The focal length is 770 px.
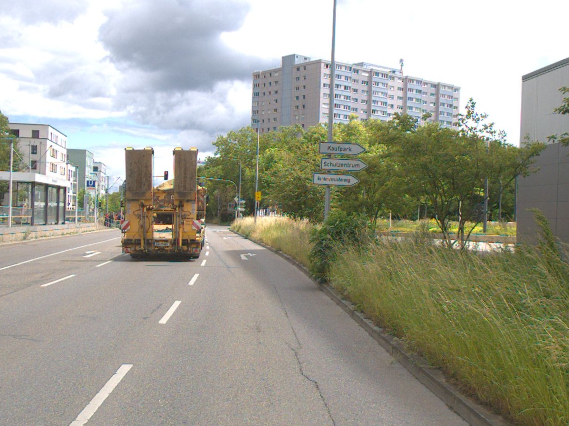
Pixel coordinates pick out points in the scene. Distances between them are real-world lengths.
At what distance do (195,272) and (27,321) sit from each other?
946cm

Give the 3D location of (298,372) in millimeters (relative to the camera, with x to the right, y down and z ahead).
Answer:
(144, 1538, 7749)

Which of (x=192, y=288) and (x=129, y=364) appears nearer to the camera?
(x=129, y=364)

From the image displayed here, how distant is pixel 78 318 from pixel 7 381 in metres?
4.48

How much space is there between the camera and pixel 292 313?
12392 mm

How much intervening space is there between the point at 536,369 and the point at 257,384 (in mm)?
2799

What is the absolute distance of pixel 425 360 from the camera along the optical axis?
25.8 ft

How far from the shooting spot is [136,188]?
77.8ft

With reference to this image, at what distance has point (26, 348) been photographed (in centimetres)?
879

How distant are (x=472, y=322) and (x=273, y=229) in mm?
31680

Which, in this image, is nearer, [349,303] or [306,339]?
[306,339]

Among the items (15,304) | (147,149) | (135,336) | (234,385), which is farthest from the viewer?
(147,149)

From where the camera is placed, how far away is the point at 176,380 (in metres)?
7.30

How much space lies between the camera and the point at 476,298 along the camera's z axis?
7.59 metres

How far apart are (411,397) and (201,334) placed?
4.02 m

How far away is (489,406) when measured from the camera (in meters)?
5.90

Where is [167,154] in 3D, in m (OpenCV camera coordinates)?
(-3.64, -1.73, 23.70)

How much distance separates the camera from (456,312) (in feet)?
24.8

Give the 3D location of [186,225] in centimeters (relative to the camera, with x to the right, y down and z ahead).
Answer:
(-309, 37, 2408)

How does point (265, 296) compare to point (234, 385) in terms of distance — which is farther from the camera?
point (265, 296)

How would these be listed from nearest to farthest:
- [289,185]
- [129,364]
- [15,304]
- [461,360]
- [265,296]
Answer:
[461,360] → [129,364] → [15,304] → [265,296] → [289,185]

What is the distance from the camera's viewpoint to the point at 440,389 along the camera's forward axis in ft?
22.7

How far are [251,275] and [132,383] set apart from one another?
1273 centimetres
